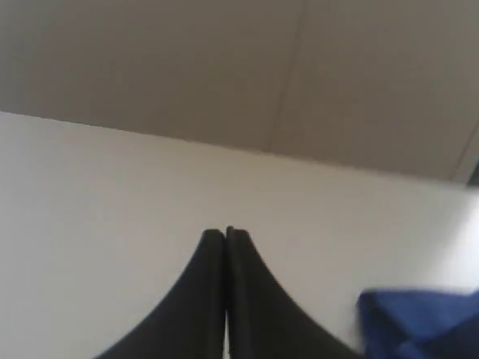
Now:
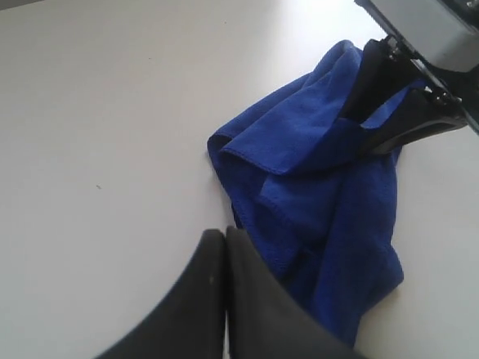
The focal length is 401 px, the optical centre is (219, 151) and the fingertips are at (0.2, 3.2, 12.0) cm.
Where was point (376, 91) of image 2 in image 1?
out of view
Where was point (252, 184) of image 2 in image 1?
[392, 340]
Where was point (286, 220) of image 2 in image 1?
out of view
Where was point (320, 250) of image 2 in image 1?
out of view
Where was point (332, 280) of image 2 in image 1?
out of view
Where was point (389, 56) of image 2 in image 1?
out of view
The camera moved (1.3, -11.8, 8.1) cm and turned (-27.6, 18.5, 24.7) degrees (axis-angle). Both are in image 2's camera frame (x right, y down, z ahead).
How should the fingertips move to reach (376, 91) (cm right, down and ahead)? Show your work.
Same point in image 1: out of view, so can't triangulate
Depth ≈ 29.8 cm
Right of the camera = (x - centre x) × depth / focal length = (376 - 219) × 29.8 / 401 = 11.7 cm
Down from the camera = (y - centre y) × depth / focal length = (91 - 151) × 29.8 / 401 = -4.5 cm
From the fingertips = (right, down, depth) - fingertips = (11.7, -4.5, 29.8) - (0.2, 3.2, 12.0) = (11.5, -7.7, 17.8) cm
Between the fingers? no
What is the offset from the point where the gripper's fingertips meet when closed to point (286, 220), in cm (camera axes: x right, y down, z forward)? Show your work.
Same point in image 1: out of view, so can't triangulate
Depth ≈ 30.0 cm
Right of the camera = (x - centre x) × depth / focal length = (286 - 219) × 30.0 / 401 = 5.0 cm
Down from the camera = (y - centre y) × depth / focal length = (220 - 151) × 30.0 / 401 = 5.2 cm
From the fingertips = (right, down, depth) - fingertips = (5.0, 5.2, 30.0) - (0.2, 3.2, 12.0) = (4.8, 2.0, 18.0) cm
Between the fingers? no
